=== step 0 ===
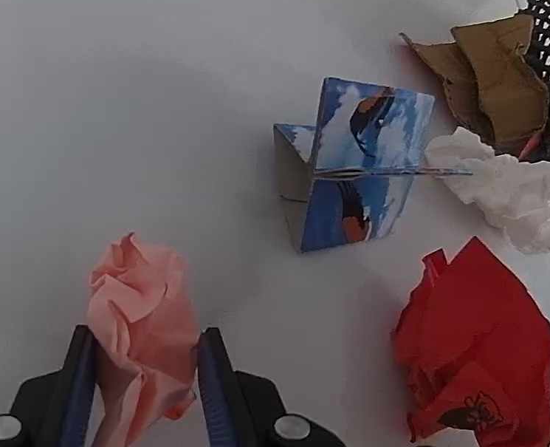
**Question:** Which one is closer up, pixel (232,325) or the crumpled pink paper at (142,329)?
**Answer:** The crumpled pink paper at (142,329)

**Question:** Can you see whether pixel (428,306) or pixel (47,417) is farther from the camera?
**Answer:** Pixel (428,306)

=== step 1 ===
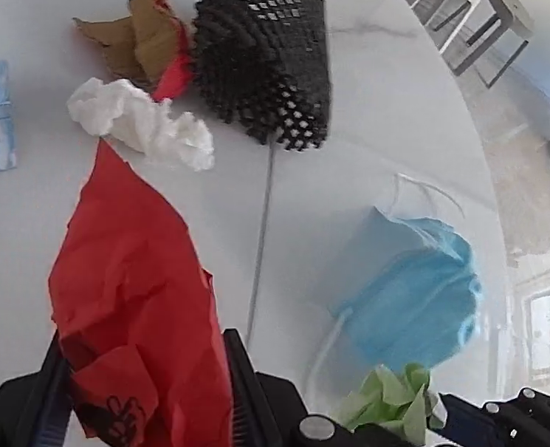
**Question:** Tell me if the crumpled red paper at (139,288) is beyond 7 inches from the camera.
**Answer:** No

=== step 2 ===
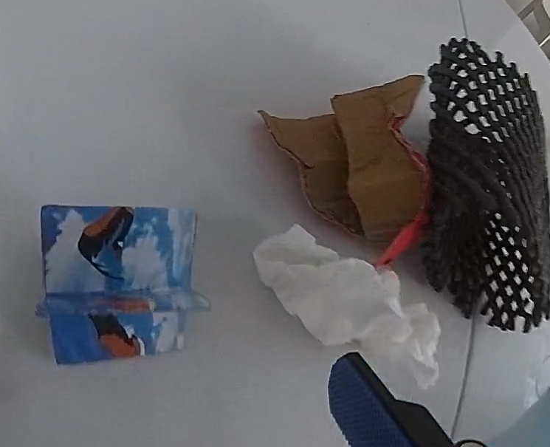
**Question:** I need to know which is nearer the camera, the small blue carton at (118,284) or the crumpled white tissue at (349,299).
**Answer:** The small blue carton

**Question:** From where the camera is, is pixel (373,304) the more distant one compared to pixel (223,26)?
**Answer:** No

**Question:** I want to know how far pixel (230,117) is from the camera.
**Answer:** 8.6 inches

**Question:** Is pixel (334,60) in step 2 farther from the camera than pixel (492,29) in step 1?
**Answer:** No

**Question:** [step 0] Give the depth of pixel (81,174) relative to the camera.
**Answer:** 5.7 inches

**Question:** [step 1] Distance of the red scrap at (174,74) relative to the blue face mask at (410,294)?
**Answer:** 7.2 inches

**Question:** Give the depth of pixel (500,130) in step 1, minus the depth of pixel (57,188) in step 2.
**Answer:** 72.0 inches

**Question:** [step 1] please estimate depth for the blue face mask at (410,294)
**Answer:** 9.9 inches

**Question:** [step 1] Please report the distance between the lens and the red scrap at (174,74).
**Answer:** 9.6 inches

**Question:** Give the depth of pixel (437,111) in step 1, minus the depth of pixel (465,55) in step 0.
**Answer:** 7.1 inches

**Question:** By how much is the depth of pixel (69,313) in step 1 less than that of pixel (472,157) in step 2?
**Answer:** 4.0 inches

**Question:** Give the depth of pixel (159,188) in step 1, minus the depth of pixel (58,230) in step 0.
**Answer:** 4.4 inches

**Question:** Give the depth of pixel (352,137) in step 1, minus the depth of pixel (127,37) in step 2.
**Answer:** 4.6 inches

